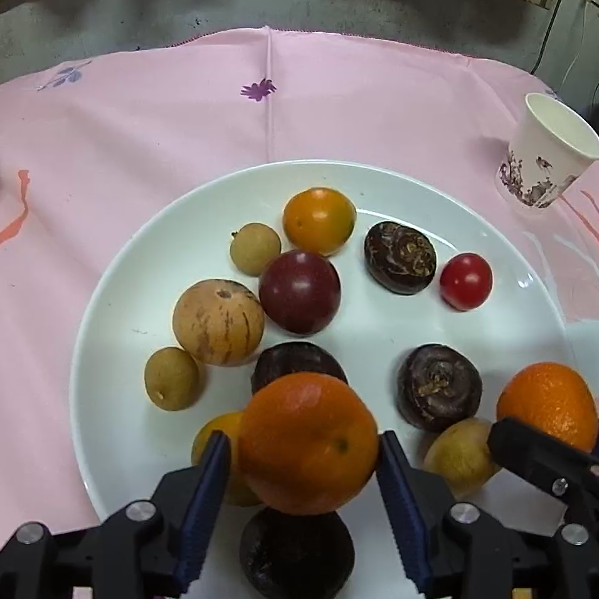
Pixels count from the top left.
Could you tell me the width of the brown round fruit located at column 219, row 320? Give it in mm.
40 mm
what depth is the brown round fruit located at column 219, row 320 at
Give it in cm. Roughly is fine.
16 cm
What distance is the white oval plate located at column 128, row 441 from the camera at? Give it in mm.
160 mm
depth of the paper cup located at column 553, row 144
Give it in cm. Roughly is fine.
20 cm
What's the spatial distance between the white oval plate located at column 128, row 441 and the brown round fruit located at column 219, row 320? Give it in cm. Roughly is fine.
7 cm
